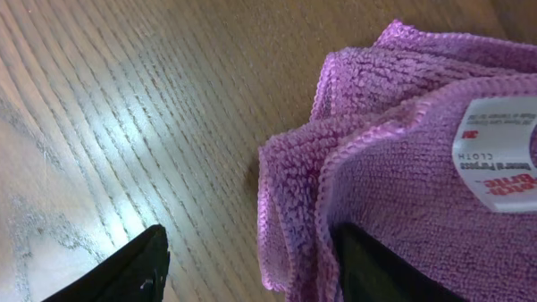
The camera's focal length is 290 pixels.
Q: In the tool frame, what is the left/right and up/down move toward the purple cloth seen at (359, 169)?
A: right 3.9 cm; up 2.0 cm
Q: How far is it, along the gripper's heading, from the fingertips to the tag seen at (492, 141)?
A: about 1.4 cm
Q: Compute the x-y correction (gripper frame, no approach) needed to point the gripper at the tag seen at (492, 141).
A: right 8.0 cm; up 3.2 cm
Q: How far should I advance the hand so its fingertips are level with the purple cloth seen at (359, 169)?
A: about 1.6 cm
